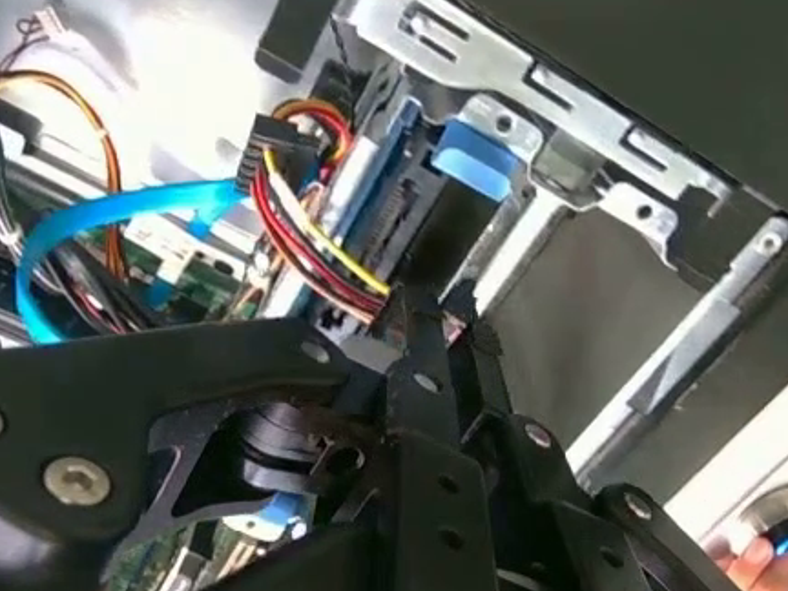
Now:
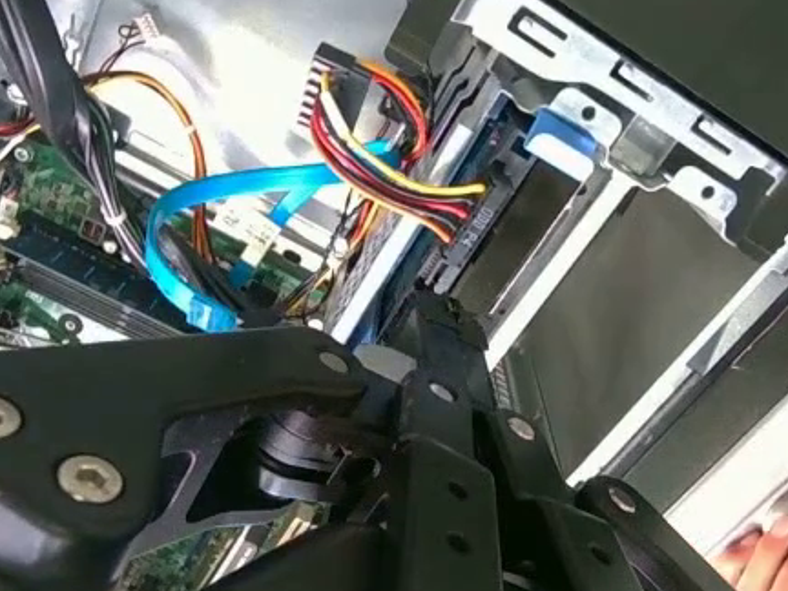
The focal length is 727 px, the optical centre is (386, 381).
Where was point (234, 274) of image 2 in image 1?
[153, 292]
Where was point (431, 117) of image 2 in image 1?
[352, 122]
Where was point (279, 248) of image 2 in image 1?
[209, 259]
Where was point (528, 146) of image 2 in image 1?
[437, 162]
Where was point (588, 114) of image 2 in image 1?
[503, 124]
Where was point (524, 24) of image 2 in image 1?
[417, 22]
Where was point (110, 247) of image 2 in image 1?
hidden
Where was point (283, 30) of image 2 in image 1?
[205, 21]
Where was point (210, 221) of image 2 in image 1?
[124, 234]
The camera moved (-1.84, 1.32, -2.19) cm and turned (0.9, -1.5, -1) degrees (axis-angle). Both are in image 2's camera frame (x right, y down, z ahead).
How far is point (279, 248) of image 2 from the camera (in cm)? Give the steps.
Same point in image 1: (209, 259)
Lens distortion: small
With the camera's turn undone = (209, 259) rotated by (-0.9, 1.5, 1) degrees = (231, 269)
Disparity in x = 231 − 279 = -48 px
Pixels from centre = 231 − 386 = -155 px
Depth = (focal length × move right − pixels from centre × move ahead) / disparity = (727 × (-1.84) − (-155) × (-2.19)) / (-48) = (-1337.68 − 339.45) / (-48) = -1677.13 / (-48) = 34.9 cm
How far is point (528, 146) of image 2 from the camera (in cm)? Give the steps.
Same point in image 1: (437, 162)
Lens distortion: small
With the camera's turn undone = (437, 162) rotated by (-0.9, 1.5, 1) degrees = (460, 175)
Disparity in x = 460 − 528 = -68 px
Pixels from centre = 460 − 386 = 74 px
Depth = (focal length × move right − pixels from centre × move ahead) / disparity = (727 × (-1.84) − 74 × (-2.19)) / (-68) = (-1337.68 − (-162.06)) / (-68) = -1175.62 / (-68) = 17.3 cm
